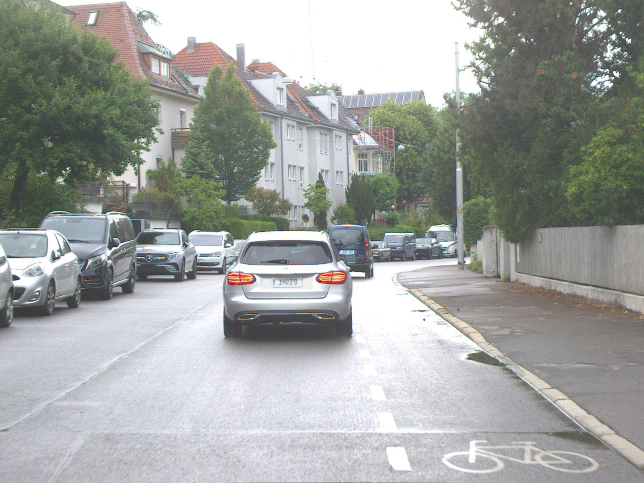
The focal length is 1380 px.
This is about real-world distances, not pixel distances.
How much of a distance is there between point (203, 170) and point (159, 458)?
2653 inches

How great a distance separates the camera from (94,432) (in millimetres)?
10593

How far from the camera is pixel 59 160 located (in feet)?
141

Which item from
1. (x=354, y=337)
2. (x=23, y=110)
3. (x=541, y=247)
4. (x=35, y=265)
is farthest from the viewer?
(x=23, y=110)

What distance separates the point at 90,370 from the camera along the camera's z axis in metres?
14.9

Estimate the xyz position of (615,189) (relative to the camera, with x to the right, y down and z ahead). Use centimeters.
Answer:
(452, -79, 2120)

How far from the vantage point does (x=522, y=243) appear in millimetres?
31199

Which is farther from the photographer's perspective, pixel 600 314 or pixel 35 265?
pixel 35 265

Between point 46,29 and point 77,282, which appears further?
point 46,29

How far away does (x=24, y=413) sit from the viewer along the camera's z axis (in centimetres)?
1170

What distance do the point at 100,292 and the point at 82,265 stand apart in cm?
353

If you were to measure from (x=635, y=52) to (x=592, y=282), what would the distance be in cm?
791

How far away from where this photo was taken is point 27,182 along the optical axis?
5047cm

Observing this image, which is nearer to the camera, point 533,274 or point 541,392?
point 541,392

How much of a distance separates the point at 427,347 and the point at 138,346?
3799 millimetres

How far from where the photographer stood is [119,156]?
1707 inches

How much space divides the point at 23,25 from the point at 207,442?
3603 cm

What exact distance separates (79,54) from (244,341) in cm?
2872

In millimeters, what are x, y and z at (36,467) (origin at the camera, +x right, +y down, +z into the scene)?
(-1827, 1442, 8853)

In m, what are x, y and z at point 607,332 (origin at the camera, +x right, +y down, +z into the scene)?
(3.77, 1.20, 18.19)

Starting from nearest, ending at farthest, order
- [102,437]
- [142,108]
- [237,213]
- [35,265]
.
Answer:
[102,437] < [35,265] < [142,108] < [237,213]

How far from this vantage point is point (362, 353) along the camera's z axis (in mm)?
17126

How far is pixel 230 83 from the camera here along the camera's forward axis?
261 feet
